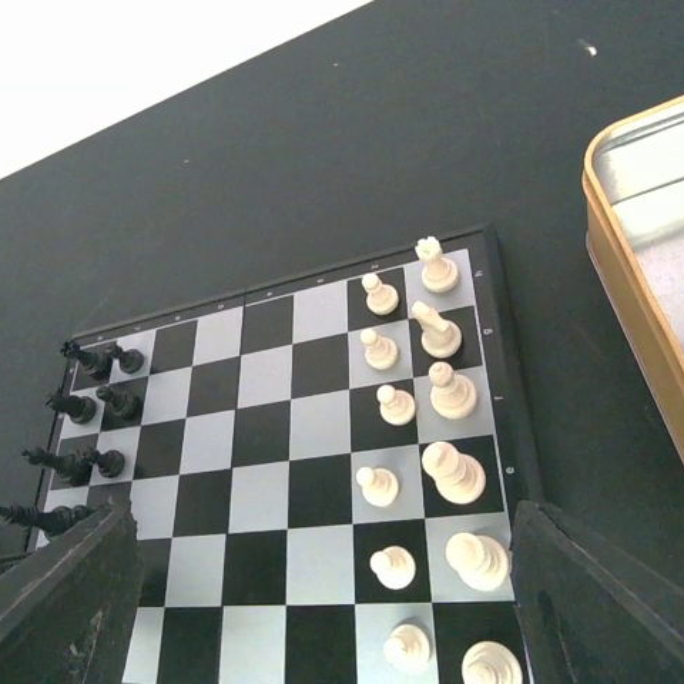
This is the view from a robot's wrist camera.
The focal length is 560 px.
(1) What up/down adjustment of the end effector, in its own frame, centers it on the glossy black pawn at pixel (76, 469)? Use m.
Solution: 0.131 metres down
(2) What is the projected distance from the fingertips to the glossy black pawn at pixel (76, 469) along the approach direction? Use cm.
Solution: 17.9 centimetres
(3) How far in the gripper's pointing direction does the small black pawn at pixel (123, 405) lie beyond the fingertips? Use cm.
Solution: 20.0 centimetres
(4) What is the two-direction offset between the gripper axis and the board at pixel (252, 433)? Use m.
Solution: 0.034 metres left, 0.092 metres down
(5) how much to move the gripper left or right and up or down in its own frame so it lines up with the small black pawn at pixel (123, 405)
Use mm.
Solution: 114 millimetres left, 101 millimetres down
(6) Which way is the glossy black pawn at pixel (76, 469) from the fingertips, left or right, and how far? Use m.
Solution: 0.139 metres left
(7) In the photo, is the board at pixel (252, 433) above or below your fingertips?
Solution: above
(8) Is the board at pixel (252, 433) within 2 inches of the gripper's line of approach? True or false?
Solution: false
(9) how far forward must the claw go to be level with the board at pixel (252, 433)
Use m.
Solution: 0.161 metres
